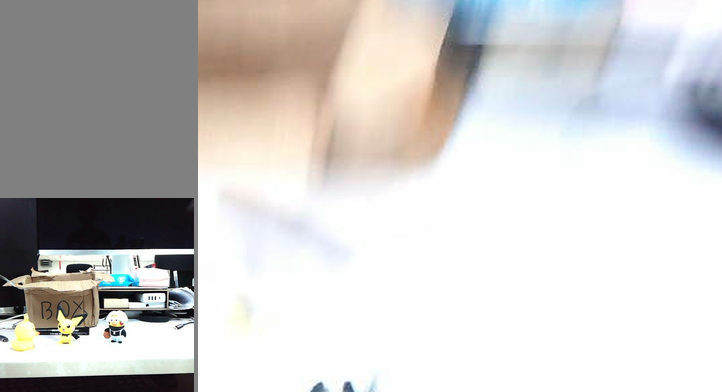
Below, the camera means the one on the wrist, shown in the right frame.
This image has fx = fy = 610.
Q: How far must I translate sideways so my jaws align with the box at (x=266, y=86) (mm)? Use signs: + is right.
A: -75
Q: In the direction the fingers point, how far is the box at (x=266, y=86) ahead of the jaws (mm)?
A: 277
